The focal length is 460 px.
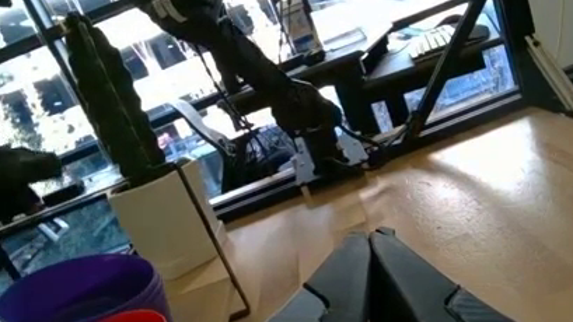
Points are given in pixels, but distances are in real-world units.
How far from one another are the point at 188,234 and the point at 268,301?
186 mm

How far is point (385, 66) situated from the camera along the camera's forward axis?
121.6 centimetres

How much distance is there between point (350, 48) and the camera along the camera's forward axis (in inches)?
47.57

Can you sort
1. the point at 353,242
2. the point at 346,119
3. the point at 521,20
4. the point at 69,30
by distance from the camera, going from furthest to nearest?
1. the point at 346,119
2. the point at 521,20
3. the point at 69,30
4. the point at 353,242

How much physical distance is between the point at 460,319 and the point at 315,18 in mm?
1429

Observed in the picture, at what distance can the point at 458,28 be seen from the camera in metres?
0.705

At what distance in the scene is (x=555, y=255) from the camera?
368 mm

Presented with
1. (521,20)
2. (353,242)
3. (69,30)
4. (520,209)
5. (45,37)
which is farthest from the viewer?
(45,37)

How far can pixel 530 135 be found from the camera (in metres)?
0.627

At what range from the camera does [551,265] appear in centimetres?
35.9

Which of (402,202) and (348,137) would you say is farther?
(348,137)

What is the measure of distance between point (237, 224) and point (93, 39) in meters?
0.351

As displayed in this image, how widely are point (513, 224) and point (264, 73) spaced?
38.6 centimetres

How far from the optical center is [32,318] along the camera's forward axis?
40.7 centimetres

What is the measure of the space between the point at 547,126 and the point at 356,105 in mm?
563

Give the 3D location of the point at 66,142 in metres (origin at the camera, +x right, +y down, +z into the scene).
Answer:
(-1.487, -0.127, 3.218)

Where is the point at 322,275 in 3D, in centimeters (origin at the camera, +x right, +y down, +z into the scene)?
(0.6, 2.0, 7.8)

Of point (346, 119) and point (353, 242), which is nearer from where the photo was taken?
point (353, 242)

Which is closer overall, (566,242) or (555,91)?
(566,242)

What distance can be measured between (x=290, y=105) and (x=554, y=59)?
40.6 cm

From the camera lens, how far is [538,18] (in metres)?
0.690

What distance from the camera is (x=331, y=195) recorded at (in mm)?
722

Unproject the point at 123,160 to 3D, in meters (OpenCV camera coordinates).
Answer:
(-0.218, -0.001, 0.635)
